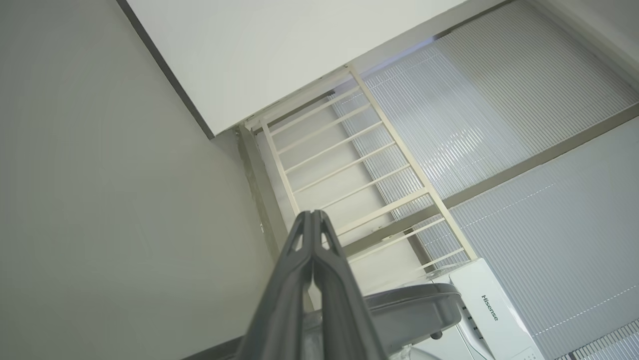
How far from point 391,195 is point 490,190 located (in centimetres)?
54.4

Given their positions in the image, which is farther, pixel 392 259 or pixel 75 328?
pixel 392 259

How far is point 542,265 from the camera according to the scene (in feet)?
3.77

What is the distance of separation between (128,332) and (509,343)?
821mm

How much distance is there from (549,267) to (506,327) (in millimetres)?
1017

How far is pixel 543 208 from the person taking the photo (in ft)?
4.04

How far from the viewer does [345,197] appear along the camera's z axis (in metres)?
1.48

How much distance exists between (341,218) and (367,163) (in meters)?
0.38

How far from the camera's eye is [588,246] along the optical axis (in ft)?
3.66

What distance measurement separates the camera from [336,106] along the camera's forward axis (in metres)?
1.74

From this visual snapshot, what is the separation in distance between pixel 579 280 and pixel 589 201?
0.40m

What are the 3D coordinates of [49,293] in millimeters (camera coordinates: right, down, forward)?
(-524, 231, 444)

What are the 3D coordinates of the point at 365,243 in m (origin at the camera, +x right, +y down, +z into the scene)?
(0.267, 0.388, 1.381)

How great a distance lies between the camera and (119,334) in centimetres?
52.5

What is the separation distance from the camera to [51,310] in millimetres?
434

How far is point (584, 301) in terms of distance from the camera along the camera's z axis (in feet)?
3.44

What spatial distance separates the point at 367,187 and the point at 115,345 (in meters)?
1.24

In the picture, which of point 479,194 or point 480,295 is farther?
point 479,194

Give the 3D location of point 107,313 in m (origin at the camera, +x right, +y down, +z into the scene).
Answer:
(-0.472, 0.311, 0.525)

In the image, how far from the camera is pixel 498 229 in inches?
49.70

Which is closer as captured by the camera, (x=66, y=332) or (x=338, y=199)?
(x=66, y=332)
